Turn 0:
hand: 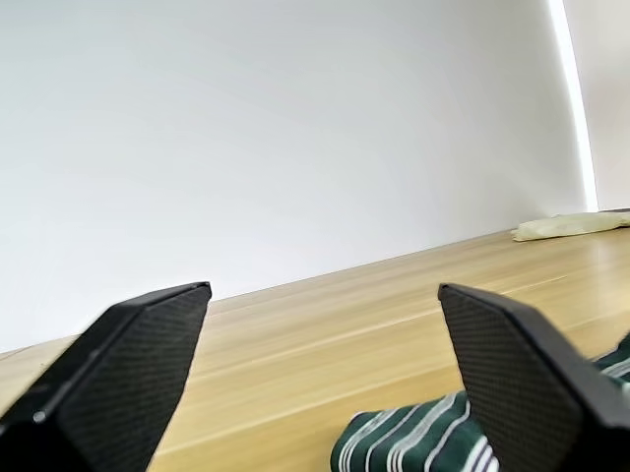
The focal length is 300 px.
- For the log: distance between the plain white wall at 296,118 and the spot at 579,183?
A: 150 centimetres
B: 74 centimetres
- B
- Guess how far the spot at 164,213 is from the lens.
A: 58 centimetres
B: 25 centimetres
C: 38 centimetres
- A
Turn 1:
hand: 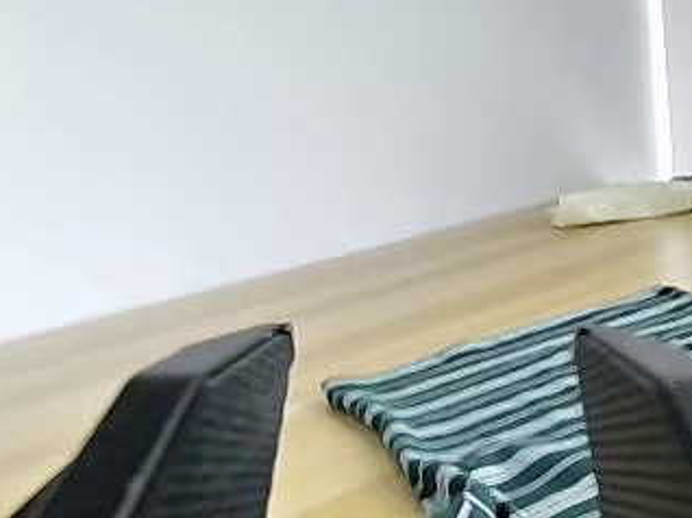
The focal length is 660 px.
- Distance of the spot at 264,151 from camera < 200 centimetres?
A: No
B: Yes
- B
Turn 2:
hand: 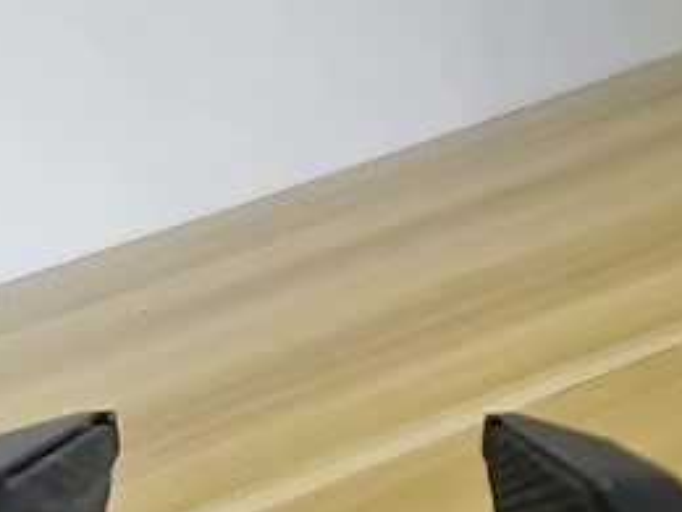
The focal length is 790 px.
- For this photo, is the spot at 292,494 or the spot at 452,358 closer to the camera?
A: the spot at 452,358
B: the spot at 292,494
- B
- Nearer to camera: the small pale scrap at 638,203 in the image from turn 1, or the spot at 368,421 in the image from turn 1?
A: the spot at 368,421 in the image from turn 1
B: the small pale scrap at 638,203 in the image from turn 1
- A
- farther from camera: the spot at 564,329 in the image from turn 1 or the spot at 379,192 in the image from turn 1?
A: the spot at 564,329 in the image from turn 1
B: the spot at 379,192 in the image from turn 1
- B
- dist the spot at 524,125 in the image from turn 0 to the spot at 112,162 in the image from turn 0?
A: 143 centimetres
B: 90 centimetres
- B
